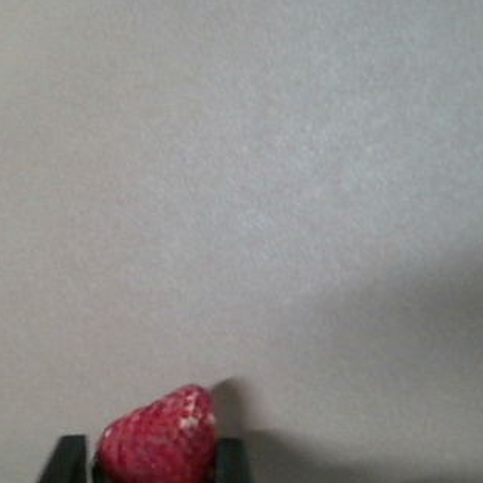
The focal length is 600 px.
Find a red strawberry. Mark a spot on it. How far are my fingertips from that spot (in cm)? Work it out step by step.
Where the fingertips would meet: at (153, 472), depth: about 16.4 cm
Red strawberry: at (155, 454), depth: about 14.2 cm
Forward = object depth - fingertip depth = 14.2 - 16.4 = -2.2 cm
Right of the fingertips: about 0.2 cm
Down from the fingertips: about -1.2 cm
Distance = sqrt(forward^2 + right^2 + down^2) = sqrt((-2.2)^2 + 0.2^2 + (-1.2)^2) = 2.5 cm
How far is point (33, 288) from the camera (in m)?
0.20
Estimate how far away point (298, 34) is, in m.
0.15
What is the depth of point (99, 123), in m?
0.18
